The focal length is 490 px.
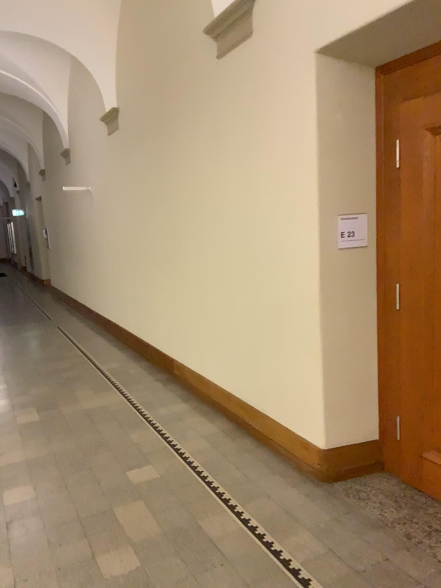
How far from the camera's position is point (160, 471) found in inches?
136

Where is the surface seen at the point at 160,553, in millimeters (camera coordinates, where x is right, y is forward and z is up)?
(-312, 2588, -1414)

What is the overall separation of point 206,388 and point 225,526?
192cm

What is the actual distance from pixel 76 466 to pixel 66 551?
3.14 ft

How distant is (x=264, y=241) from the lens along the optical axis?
3564 millimetres

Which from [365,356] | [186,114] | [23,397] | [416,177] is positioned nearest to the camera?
[416,177]

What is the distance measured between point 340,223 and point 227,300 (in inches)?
55.7

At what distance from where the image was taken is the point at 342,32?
2582 millimetres

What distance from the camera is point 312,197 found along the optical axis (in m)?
3.04

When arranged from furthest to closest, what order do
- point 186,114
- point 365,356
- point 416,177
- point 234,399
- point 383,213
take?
point 186,114 → point 234,399 → point 365,356 → point 383,213 → point 416,177

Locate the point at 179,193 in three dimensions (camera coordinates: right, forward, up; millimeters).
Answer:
(-399, 4809, 935)

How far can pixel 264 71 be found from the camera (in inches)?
131

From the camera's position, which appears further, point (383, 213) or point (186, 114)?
point (186, 114)

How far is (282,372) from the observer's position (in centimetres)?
354

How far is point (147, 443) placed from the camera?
3879mm

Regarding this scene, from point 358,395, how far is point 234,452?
1.05 m

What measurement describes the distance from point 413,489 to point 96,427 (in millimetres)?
2564

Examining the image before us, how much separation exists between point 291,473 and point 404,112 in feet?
7.89

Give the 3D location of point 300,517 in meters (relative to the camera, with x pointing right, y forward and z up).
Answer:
(0.48, 2.84, -1.34)

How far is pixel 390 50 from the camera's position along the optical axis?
2729 millimetres

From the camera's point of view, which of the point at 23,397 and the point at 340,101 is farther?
the point at 23,397

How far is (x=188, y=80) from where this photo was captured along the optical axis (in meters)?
4.43
